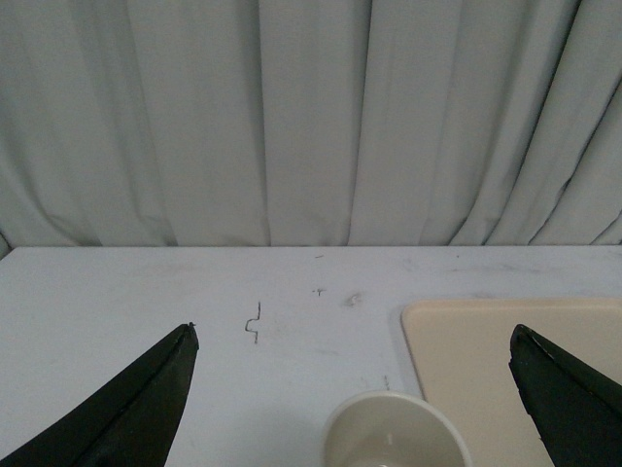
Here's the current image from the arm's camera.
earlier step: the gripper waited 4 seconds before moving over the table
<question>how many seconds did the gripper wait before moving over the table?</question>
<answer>it waited 4 seconds.</answer>
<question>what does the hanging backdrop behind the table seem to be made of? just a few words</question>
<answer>some kind of fabric</answer>
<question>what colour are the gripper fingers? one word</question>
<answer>black</answer>
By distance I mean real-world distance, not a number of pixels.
<question>Can you estimate how far point (68, 158) is from point (375, 15)? A rough figure will do.</question>
<answer>roughly 16 inches</answer>
<question>So how far is point (344, 329) from the mug at (394, 433)? A rough figure will do.</question>
<answer>roughly 6 inches</answer>
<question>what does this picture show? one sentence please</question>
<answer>a white tabletop with a pale cup and a beige board on it, a grey curtain behind, and two dark gripper fingers at the edges.</answer>
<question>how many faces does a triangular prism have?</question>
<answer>a triangular prism has five faces.</answer>
<question>Give me the depth of the mug at (394, 433). A rough figure will do.</question>
<answer>roughly 12 inches</answer>
<question>So how far away from us is point (68, 158) in this picture? A rough figure will do.</question>
<answer>roughly 19 inches</answer>
